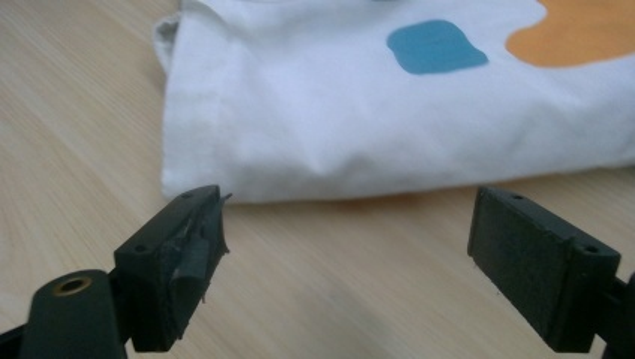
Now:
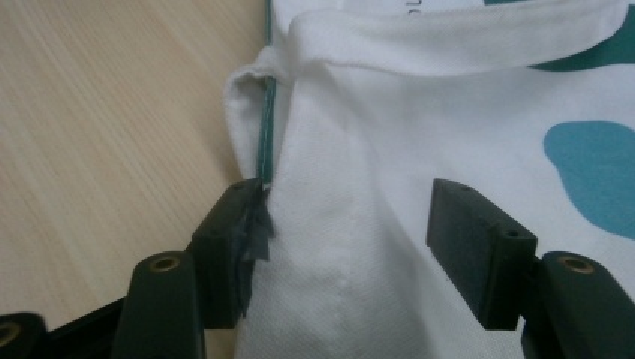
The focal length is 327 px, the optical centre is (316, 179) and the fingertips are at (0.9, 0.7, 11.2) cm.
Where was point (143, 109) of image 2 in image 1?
[106, 69]
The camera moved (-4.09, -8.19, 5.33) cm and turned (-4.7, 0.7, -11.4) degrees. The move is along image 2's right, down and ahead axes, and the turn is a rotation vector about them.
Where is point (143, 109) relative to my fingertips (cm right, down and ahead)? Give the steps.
Match in image 1: (106, 69)
Lens distortion: small
Without the rotation = (106, 69) rotated by (4.7, -0.7, 11.4) degrees = (122, -5)
Parallax in y = -5 − 109 = -114 px
Pixels from centre = -5 − 179 = -184 px
Depth = (focal length × move down − pixels from centre × move ahead) ÷ parallax = (327 × (-8.19) − (-184) × 5.33) ÷ (-114) = (-2678.13 − (-980.72)) ÷ (-114) = -1697.41 ÷ (-114) = 14.9 cm
Right of the camera = (x − centre x) × depth ÷ focal length = (143 − 316) × 14.9 ÷ 327 = -7.9 cm
Down from the camera = (y − centre y) × depth ÷ focal length = (109 − 179) × 14.9 ÷ 327 = -3.2 cm
From the fingertips = (right, down, depth) − fingertips = (-7.9, -3.2, 14.9) − (0.9, 0.7, 11.2) = (-8.8, -3.9, 3.7) cm
If I closed now, would that point be between the fingertips? no
